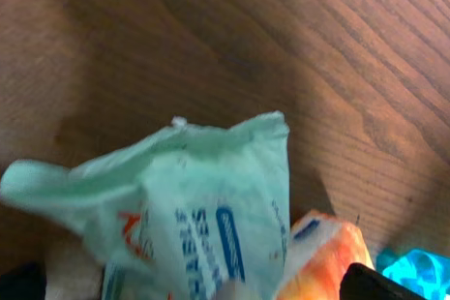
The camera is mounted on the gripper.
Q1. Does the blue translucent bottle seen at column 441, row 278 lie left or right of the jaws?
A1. right

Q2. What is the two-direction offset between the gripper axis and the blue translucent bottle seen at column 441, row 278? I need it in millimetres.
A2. right 119 millimetres / down 36 millimetres

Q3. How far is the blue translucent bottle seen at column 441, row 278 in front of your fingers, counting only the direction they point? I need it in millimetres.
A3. 38 millimetres

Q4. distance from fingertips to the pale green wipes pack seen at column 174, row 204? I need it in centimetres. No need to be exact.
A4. 3 centimetres

